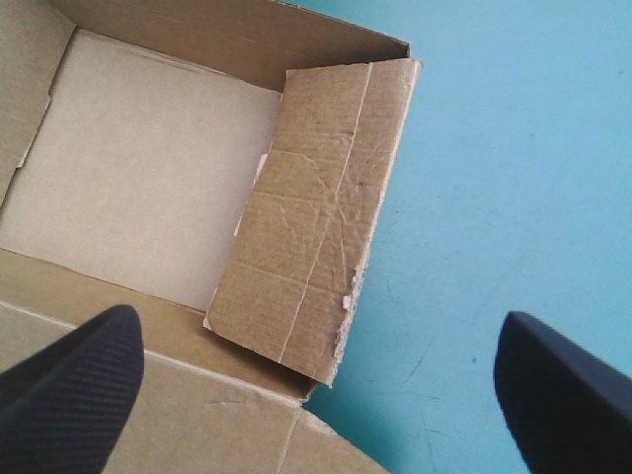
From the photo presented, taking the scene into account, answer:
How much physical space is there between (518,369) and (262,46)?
255mm

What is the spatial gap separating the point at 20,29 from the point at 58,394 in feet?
1.05

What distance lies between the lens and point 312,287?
0.790 feet

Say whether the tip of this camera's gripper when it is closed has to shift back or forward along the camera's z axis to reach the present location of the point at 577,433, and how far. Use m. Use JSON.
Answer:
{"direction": "back", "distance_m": 0.034}

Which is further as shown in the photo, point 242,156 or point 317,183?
point 242,156

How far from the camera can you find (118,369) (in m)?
0.11

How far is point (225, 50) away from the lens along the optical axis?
333 mm

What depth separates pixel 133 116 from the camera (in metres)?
0.37

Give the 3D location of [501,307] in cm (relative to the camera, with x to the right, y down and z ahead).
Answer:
(13.2, 6.6, 34.7)

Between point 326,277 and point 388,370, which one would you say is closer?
point 326,277

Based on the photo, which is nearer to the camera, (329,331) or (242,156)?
(329,331)

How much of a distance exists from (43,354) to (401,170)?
0.992ft

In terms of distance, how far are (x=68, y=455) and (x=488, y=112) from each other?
1.167ft

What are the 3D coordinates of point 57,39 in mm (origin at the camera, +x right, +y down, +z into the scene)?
(-190, -129, 363)

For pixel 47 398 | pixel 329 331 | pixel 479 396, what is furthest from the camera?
pixel 479 396

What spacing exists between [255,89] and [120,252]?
0.16 m

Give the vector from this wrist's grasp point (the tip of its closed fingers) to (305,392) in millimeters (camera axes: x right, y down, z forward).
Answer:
(-6, 52, 107)

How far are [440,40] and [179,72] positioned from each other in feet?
0.67

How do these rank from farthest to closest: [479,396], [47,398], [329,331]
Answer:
1. [479,396]
2. [329,331]
3. [47,398]

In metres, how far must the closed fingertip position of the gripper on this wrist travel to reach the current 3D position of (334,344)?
0.10

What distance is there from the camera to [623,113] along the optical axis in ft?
1.22

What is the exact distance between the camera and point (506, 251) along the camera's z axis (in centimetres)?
35.4

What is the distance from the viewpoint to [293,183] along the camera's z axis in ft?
0.89

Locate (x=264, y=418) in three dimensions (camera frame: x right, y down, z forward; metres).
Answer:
(-0.022, 0.089, 0.213)

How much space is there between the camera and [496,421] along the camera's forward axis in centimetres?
33.4

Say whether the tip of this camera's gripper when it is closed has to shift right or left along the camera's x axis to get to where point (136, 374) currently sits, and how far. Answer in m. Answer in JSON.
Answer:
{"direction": "left", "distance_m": 0.045}

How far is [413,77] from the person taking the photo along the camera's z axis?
24.3 centimetres
